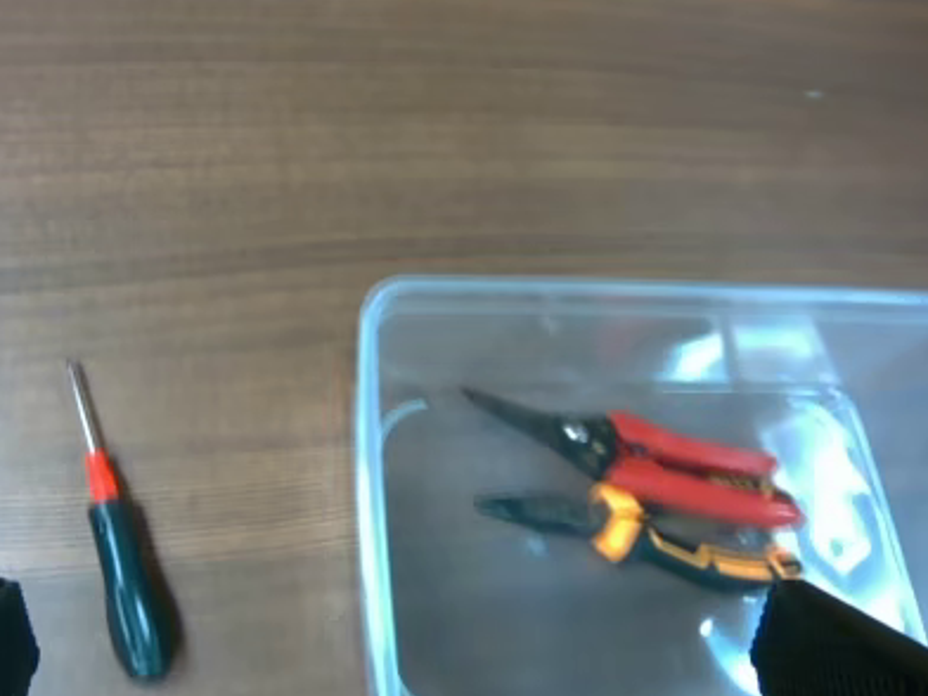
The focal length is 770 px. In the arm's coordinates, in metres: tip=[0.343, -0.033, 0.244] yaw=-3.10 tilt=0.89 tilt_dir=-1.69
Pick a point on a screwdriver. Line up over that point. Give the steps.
Screwdriver: pixel (131, 600)
Spot straight below the gripper: (282, 668)
Gap right in the image: about -0.063 m
Gap up in the image: about 0.025 m
Image right, in the arm's axes = (cos(yaw), sin(yaw)) = (cos(-3.10), sin(-3.10)) = (-0.999, -0.042)
Image up, in the arm's axes = (-sin(yaw), cos(yaw)) = (0.042, -0.999)
Move = gap right * image right + gap up * image up = -0.063 * (-0.999, -0.042) + 0.025 * (0.042, -0.999) = (0.064, -0.022) m
Goal = tip + move = (0.343, -0.033) + (0.064, -0.022) = (0.407, -0.055) m
Length of the move = sqrt(0.064^2 + (-0.022)^2) = 0.068 m
Lined up already (within 0.02 m)? 0.068 >= 0.02, so no
